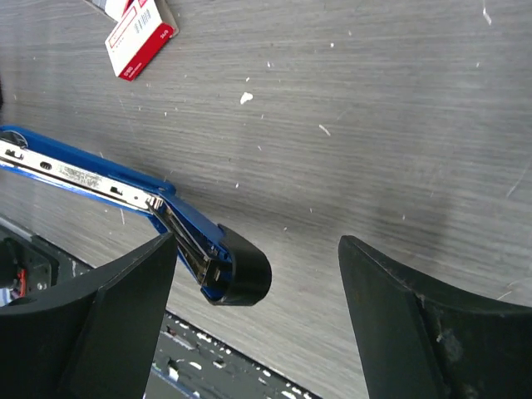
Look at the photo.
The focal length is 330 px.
To reach the red-and-white cardboard box seen at (x=148, y=25), the hand has to go left.
Looking down the gripper's axis, the fingertips are behind the red-and-white cardboard box seen at (x=148, y=25) by 0.19 m.
